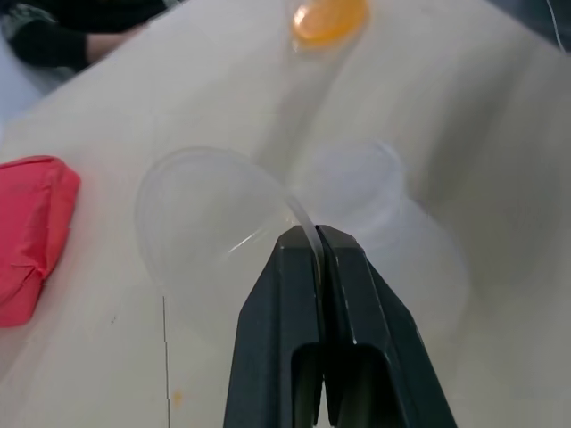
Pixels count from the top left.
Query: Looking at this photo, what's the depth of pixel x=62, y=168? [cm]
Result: 49.4 centimeters
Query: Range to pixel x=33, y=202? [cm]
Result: 46.1 centimeters
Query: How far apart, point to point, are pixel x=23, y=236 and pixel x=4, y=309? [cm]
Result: 9.2 centimeters
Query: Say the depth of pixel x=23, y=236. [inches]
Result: 16.8 inches
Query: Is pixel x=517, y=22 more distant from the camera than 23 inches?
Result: Nope
